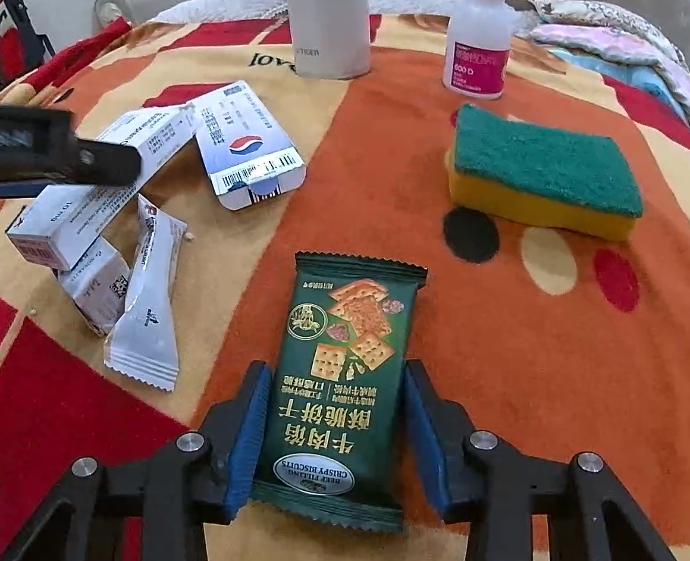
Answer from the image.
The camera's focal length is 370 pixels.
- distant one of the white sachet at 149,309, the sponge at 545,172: the sponge
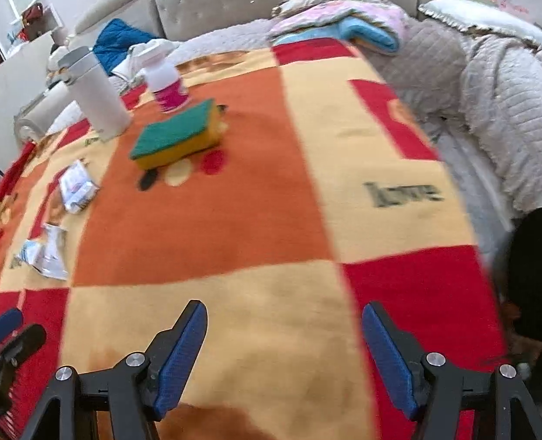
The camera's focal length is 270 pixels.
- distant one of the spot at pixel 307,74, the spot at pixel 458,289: the spot at pixel 307,74
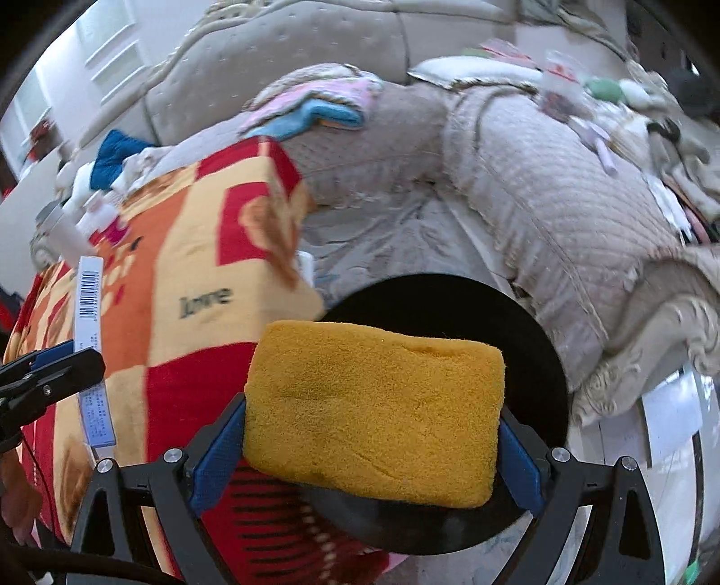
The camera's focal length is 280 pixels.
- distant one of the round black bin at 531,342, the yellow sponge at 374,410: the round black bin
